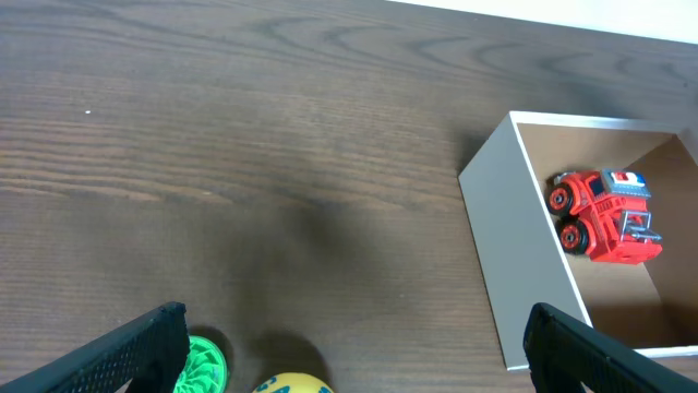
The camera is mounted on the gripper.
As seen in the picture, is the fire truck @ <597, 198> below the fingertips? No.
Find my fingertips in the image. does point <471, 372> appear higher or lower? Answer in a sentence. In the image, point <471, 372> appears lower than the fingertips.
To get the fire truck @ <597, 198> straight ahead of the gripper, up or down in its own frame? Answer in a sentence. It's down in the gripper's frame.
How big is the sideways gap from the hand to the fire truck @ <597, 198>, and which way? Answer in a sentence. It comes to 225 mm right.
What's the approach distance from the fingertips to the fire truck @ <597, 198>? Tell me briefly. 219 mm forward.
